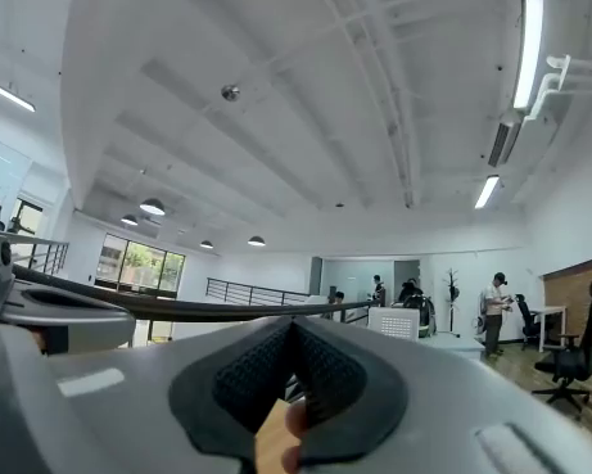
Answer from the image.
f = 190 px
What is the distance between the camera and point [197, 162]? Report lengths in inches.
136.6 inches
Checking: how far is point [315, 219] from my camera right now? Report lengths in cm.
550.7 centimeters
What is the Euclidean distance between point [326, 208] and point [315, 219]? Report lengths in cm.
44.4 centimeters
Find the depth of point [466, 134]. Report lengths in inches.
75.9 inches
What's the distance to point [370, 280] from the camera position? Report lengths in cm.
510.1 centimeters
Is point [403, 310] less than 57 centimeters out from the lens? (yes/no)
no
